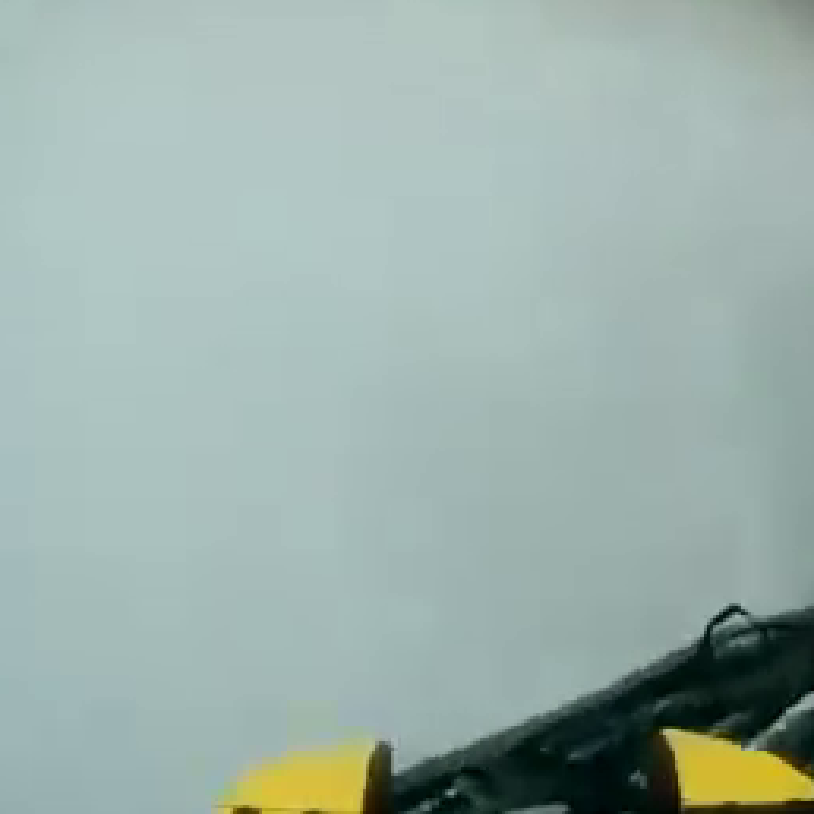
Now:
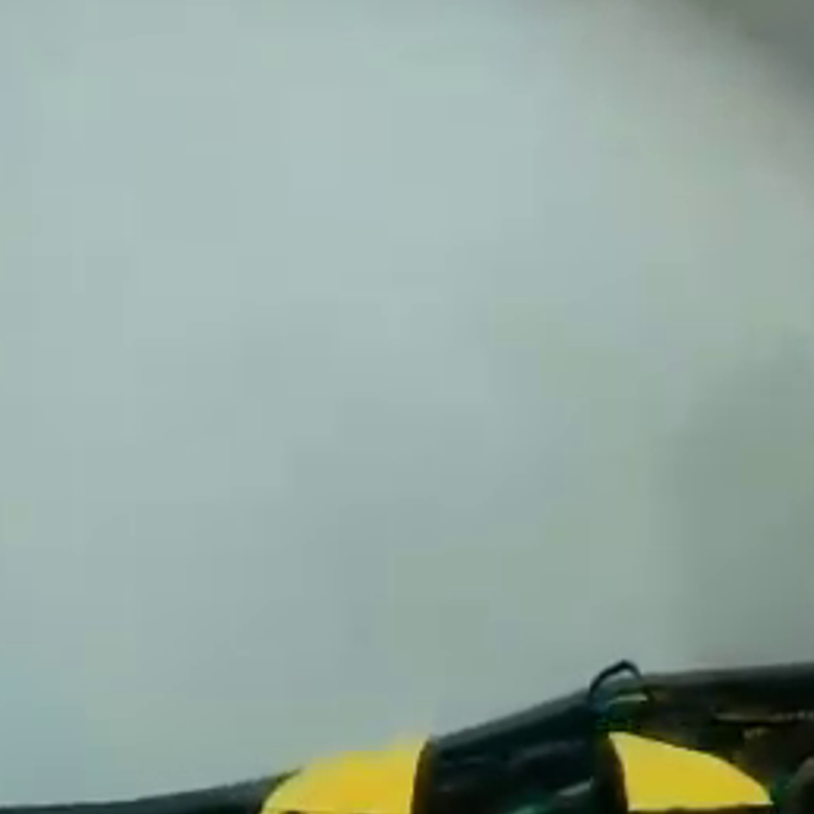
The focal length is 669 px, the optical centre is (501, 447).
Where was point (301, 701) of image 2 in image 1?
[420, 688]
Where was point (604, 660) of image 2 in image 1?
[712, 610]
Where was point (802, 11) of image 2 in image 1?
out of view
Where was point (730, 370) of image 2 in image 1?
[783, 307]
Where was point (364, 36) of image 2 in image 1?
[372, 34]
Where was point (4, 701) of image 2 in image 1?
[128, 734]
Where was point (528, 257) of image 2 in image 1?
[572, 224]
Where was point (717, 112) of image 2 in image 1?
[727, 54]
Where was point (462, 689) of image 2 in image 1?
[573, 654]
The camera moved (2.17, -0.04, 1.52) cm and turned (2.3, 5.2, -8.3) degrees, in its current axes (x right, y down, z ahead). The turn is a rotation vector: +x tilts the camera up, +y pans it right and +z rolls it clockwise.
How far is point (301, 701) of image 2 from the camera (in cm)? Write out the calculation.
Match in image 1: (420, 688)
Lens distortion: too large to triangulate
Estimated depth: about 58.5 cm
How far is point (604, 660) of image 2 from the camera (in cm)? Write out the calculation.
Match in image 1: (712, 610)
Lens distortion: too large to triangulate
Estimated depth: about 78.3 cm
